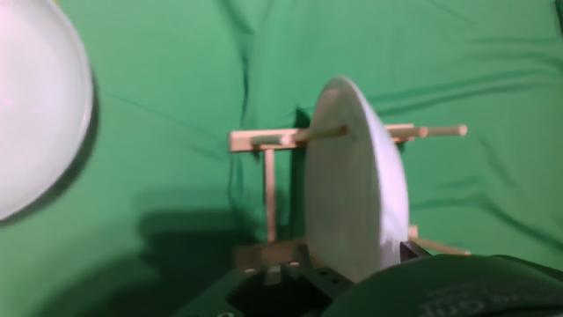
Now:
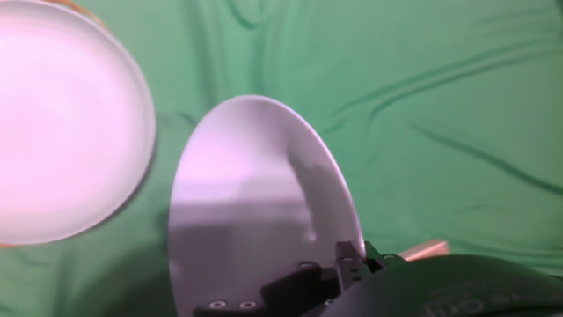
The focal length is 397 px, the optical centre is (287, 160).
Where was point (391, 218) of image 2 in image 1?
hidden
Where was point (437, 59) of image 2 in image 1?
[421, 79]
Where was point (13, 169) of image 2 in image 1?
out of view
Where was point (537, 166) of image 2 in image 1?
[516, 205]
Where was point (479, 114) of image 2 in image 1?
[461, 143]
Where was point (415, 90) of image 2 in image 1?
[395, 109]
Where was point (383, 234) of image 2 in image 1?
hidden
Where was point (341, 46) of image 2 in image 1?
[320, 52]
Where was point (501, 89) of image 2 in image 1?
[486, 119]
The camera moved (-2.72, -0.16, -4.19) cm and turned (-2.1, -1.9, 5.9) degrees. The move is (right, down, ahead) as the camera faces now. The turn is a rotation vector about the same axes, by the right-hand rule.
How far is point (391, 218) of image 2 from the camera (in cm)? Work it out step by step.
Same point in image 1: hidden, so can't triangulate
Depth by eye: about 48.9 cm
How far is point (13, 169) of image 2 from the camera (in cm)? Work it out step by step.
Same point in image 1: out of view, so can't triangulate
Depth by eye: about 34.3 cm
